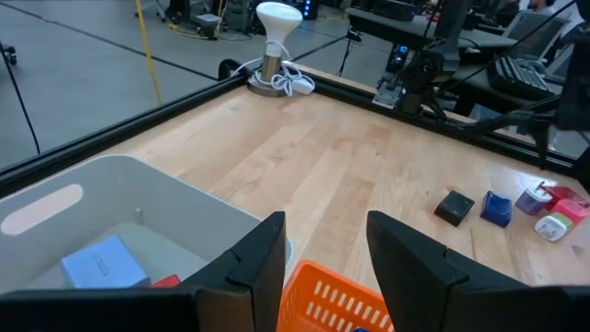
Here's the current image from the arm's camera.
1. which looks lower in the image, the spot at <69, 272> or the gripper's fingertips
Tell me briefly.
The spot at <69, 272> is lower in the image.
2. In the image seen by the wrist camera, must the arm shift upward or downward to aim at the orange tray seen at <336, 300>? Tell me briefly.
In the picture, down.
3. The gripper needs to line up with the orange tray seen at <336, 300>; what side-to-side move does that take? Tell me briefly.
Roughly 2.1 centimetres to the right.
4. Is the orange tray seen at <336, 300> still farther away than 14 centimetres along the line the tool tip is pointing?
Nope.
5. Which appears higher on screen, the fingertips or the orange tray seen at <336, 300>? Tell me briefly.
In the photo, the fingertips appear higher than the orange tray seen at <336, 300>.
